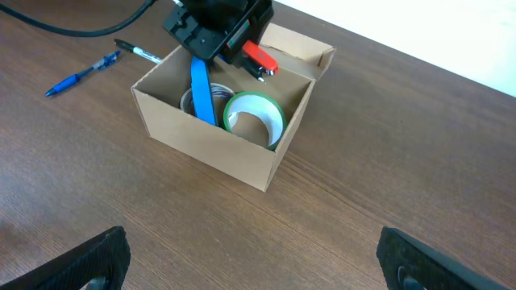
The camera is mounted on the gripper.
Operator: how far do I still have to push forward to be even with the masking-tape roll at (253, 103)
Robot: Still 29.6 centimeters.
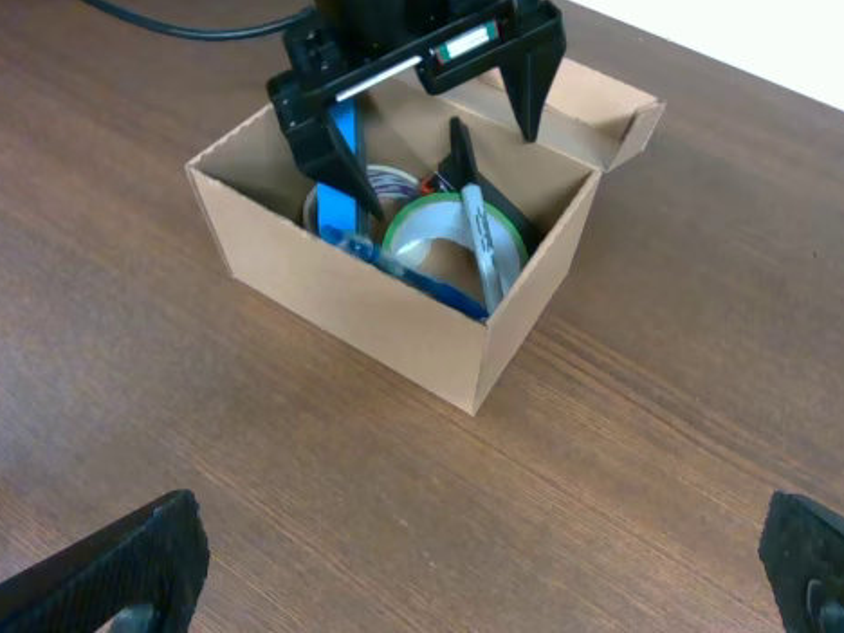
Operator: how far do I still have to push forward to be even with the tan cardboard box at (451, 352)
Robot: Still 20.5 centimeters.
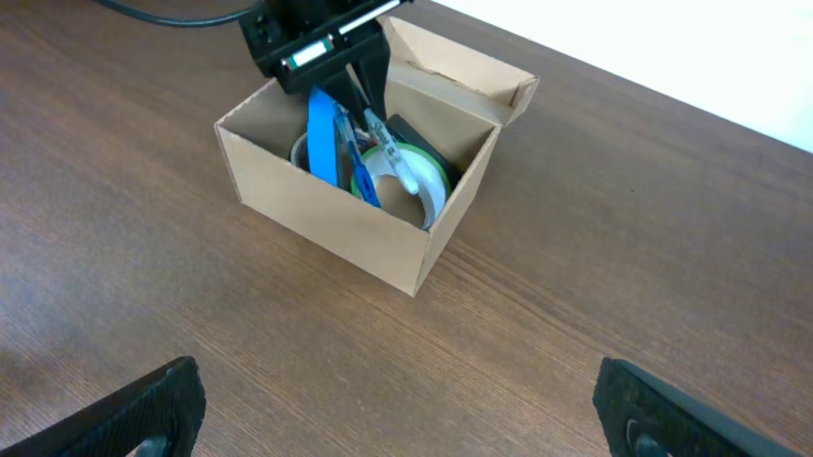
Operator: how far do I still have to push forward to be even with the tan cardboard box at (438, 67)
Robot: Still 43.5 centimeters.
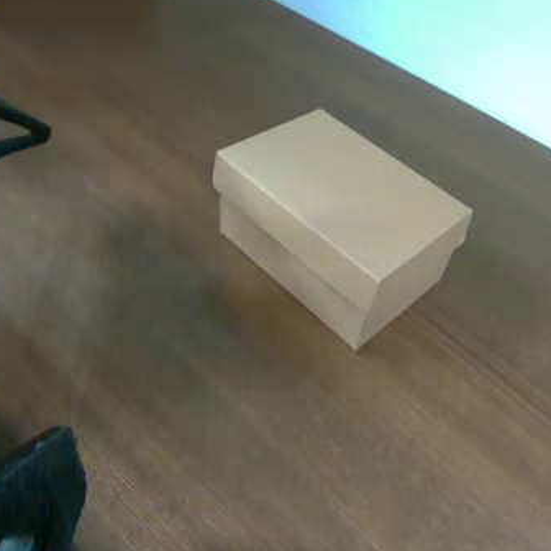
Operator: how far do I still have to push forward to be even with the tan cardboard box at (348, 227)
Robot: Still 33.9 centimeters.
